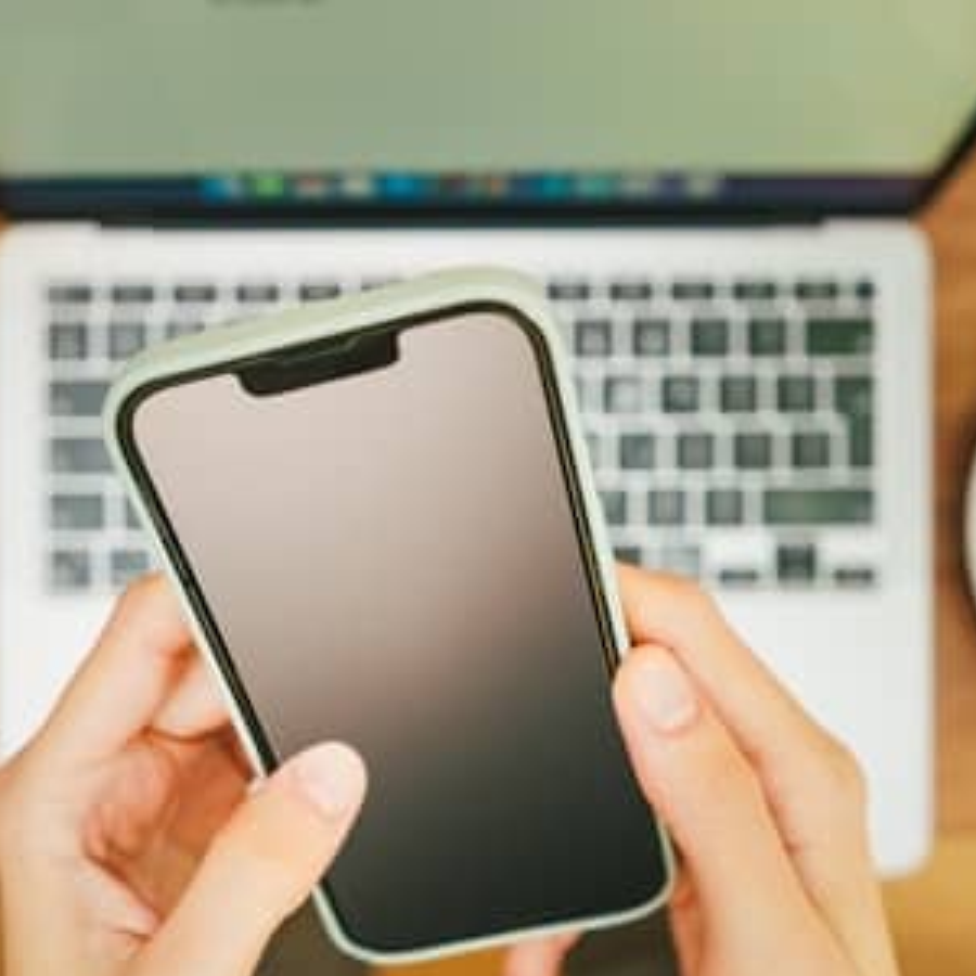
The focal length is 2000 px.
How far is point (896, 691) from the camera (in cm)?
61.4
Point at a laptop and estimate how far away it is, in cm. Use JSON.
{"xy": [489, 27], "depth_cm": 52.6}
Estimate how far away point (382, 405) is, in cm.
48.4
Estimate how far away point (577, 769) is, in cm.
55.6
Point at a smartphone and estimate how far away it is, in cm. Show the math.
Location: (411, 596)
Endpoints: (294, 310), (548, 928)
Apparent size = √((548 − 294)² + (928 − 310)²) = 668 px
Actual size ≈ 17.2 cm
Depth = focal length × actual size / apparent size = 2000 × 17.2 / 668 = 51.5 cm
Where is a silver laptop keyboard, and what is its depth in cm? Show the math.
Location: (649, 395)
Endpoints: (50, 395), (870, 427)
Apparent size = √((870 − 50)² + (427 − 395)²) = 821 px
Actual size ≈ 25.1 cm
Depth = focal length × actual size / apparent size = 2000 × 25.1 / 821 = 61.1 cm
